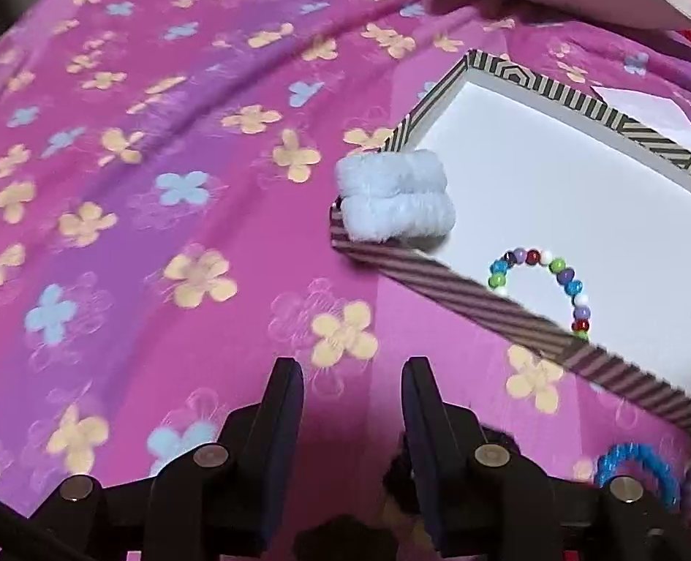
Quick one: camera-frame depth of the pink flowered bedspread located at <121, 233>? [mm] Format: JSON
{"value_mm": 275}

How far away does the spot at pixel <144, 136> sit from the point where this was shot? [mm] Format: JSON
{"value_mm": 307}

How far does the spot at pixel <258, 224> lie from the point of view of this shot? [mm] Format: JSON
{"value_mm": 279}

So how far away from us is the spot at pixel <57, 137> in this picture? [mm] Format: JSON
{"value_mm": 332}

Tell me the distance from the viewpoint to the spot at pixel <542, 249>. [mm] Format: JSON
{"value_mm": 274}

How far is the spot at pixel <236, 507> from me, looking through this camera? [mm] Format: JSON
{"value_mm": 71}

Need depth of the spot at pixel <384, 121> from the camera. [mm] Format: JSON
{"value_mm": 340}

